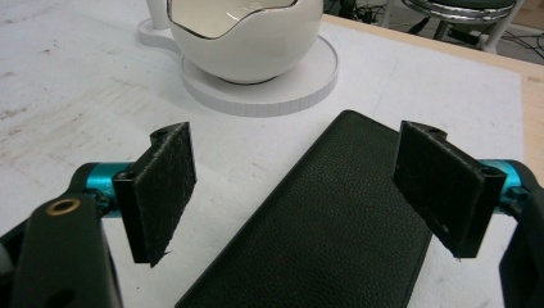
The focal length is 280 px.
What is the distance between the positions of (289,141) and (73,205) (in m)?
0.181

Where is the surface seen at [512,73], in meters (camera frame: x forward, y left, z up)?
(0.309, -0.268, 0.089)

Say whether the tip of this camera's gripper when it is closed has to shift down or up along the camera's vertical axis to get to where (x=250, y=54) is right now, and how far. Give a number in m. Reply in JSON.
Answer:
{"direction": "up", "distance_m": 0.082}

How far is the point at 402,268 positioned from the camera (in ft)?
0.482

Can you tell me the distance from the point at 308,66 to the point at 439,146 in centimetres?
21.9

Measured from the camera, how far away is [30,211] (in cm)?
18.8

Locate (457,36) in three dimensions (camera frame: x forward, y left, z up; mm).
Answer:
(1746, -1171, 739)

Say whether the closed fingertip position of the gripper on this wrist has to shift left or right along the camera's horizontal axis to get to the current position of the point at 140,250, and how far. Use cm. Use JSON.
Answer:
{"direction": "left", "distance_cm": 4.5}

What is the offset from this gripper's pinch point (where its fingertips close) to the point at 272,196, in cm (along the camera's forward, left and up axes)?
(6.6, 0.8, -2.1)

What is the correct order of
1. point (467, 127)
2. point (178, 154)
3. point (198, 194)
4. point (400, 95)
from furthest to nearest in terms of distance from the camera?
point (400, 95), point (467, 127), point (198, 194), point (178, 154)

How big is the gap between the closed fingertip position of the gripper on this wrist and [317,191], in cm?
7.2

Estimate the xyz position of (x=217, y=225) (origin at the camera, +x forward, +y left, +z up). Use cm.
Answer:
(18.3, 3.6, -4.7)

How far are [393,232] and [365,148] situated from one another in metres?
0.067

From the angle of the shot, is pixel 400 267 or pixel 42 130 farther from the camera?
pixel 42 130

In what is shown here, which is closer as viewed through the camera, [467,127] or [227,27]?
[467,127]

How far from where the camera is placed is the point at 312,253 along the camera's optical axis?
0.152m

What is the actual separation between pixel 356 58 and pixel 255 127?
0.537ft

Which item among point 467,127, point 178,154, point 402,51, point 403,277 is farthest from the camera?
point 402,51

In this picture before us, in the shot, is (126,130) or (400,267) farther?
(126,130)

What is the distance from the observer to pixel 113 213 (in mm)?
79

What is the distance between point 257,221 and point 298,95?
13.4 cm

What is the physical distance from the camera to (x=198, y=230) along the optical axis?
18.0 centimetres

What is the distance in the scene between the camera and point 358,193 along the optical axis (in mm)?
178

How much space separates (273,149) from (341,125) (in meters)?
0.058

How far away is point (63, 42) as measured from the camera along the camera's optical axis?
1.125 feet

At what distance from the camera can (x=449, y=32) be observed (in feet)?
5.838

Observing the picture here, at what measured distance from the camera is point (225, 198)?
197 millimetres
